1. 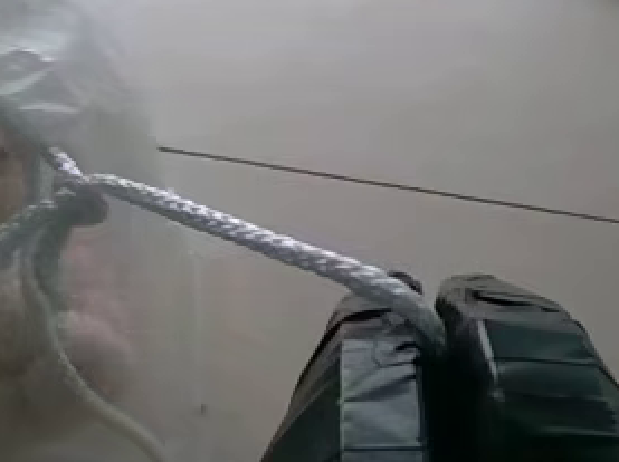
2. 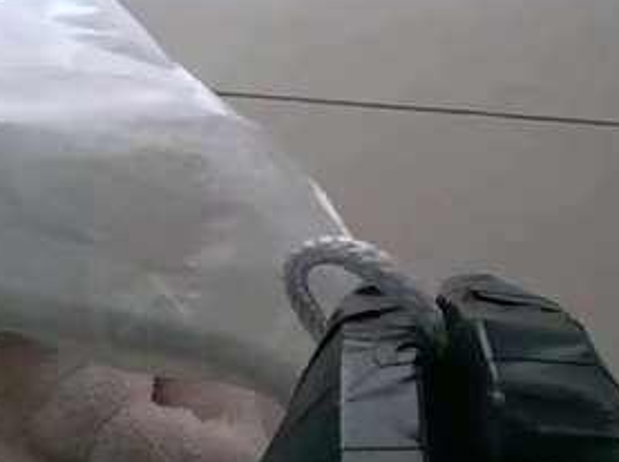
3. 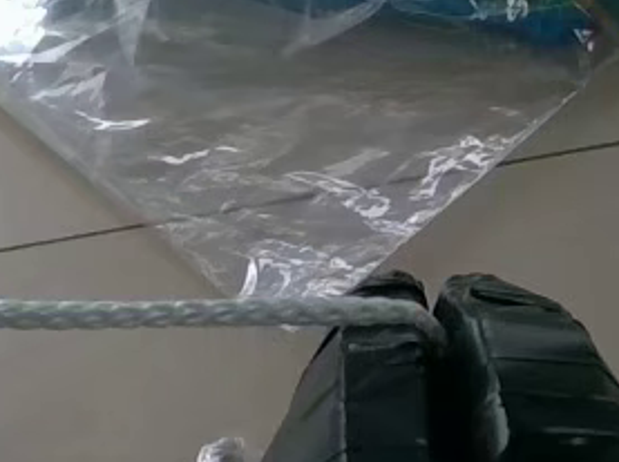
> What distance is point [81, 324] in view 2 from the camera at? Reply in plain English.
From the lens, point [81, 324] in view 2 is about 0.116 m away.
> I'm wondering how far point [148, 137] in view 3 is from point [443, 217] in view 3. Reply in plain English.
The Euclidean distance from point [443, 217] in view 3 to point [148, 137] in view 3 measures 0.098 m.
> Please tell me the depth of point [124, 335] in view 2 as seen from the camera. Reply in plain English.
The range from the camera to point [124, 335] in view 2 is 0.116 m.
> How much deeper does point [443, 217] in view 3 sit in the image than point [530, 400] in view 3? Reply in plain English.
The range offset of point [443, 217] in view 3 beyond point [530, 400] in view 3 is 0.196 m.
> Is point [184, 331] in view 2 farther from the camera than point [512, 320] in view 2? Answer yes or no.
Yes.
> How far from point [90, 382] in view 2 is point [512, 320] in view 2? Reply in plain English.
The straight-line distance between point [512, 320] in view 2 and point [90, 382] in view 2 is 0.103 m.
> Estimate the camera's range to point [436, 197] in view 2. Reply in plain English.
Looking through the camera, point [436, 197] in view 2 is about 0.265 m away.
